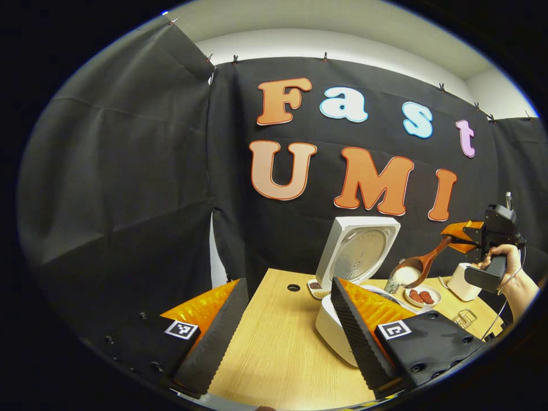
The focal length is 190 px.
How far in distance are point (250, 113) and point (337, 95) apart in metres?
0.454

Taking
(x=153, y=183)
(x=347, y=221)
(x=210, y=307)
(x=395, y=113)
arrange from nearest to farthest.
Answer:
(x=210, y=307) < (x=347, y=221) < (x=153, y=183) < (x=395, y=113)

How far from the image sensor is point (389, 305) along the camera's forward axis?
84 millimetres

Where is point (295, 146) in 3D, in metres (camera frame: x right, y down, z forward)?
(0.099, -0.308, 0.801)

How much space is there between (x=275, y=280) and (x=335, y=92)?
1064 millimetres

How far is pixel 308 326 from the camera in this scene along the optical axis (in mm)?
450

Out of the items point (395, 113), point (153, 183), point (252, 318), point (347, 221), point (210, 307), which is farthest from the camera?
point (395, 113)

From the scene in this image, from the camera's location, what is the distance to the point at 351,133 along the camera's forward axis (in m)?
0.719

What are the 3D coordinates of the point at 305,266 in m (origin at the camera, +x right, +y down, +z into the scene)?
(0.164, 0.367, 0.900)

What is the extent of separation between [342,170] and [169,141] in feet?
2.470

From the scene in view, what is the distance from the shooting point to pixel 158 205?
1.881ft

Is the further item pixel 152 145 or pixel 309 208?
pixel 309 208

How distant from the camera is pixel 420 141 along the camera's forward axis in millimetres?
624

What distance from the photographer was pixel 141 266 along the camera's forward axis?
0.470 metres

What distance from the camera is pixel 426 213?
669 millimetres

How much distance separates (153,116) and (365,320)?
79.8 centimetres

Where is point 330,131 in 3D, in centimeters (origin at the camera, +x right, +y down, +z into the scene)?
(25.2, -39.0, 74.4)

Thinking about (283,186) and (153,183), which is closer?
(153,183)

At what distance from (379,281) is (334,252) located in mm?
575

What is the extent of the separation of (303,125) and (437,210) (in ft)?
2.747

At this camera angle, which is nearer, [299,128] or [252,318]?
[252,318]

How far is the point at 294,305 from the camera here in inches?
22.62

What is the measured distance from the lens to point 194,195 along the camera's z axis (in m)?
0.819
